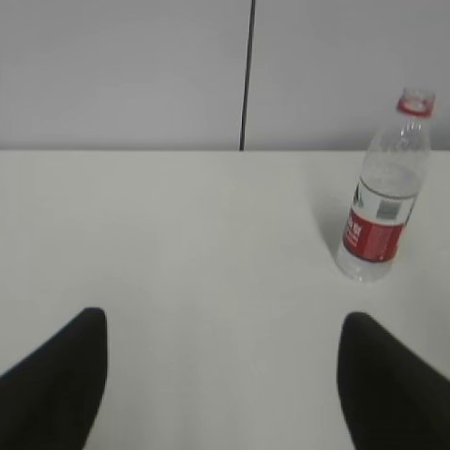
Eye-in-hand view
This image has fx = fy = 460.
The along-axis distance from the fingertips to the bottle works out to 34.1 cm.
Centering the tool tip on the bottle calls for a sideways translation of 16.7 cm right.
